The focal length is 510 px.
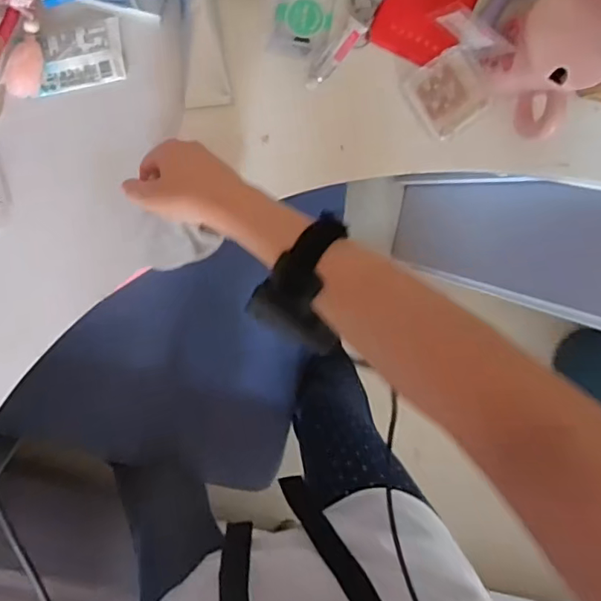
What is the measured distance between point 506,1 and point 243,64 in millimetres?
295

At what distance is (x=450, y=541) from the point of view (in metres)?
0.661

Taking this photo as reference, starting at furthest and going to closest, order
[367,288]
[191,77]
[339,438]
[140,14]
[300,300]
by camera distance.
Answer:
[339,438], [191,77], [140,14], [300,300], [367,288]

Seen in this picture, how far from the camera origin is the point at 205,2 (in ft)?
1.521

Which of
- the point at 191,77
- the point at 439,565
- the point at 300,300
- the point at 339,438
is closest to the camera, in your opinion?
the point at 300,300

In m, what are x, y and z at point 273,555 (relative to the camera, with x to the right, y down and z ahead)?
(-0.039, 0.247, 0.599)

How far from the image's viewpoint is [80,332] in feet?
3.587

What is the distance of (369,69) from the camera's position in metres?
0.530

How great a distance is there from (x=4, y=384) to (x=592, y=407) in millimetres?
504

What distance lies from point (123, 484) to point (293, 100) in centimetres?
93.2

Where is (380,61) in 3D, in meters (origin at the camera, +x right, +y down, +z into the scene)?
(0.086, -0.261, 0.533)

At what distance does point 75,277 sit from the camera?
1.657 ft

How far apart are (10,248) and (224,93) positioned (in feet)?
0.921

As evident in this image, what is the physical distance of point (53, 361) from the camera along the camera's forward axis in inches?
42.88

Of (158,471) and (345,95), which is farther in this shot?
(158,471)

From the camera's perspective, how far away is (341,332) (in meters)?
0.357

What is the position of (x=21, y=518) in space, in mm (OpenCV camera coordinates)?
(-579, 432, 1073)

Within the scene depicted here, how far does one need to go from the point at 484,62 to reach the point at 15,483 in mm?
1143

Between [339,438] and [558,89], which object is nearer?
[558,89]

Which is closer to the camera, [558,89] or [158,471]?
[558,89]

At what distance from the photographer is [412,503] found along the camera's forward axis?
688mm

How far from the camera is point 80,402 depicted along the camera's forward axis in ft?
3.656

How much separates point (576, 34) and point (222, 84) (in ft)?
1.106
